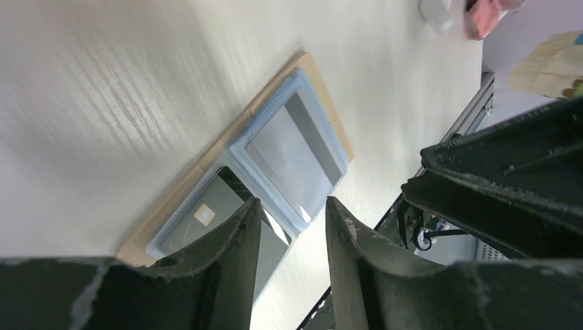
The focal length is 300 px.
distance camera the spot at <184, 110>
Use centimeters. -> about 14.6 centimeters
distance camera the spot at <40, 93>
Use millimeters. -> about 106 millimeters
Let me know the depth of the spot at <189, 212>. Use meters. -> about 0.152 meters
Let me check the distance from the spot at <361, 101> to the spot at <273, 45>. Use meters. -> about 0.107 meters
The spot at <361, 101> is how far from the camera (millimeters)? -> about 257 millimeters
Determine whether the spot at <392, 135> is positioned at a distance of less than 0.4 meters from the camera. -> yep
